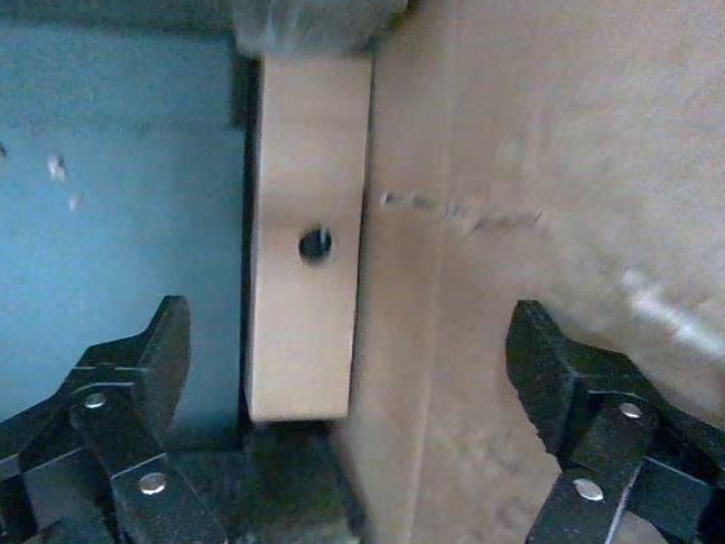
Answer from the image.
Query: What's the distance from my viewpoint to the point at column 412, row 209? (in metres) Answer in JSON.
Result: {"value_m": 0.228}
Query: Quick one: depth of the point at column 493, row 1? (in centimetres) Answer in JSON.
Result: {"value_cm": 18.1}
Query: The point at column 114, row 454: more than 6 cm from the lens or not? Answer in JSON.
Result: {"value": true}
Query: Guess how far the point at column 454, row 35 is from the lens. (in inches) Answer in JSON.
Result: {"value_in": 7.9}
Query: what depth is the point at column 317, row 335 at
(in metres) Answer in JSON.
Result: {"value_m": 0.275}
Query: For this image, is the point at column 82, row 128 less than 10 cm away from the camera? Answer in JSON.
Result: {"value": false}
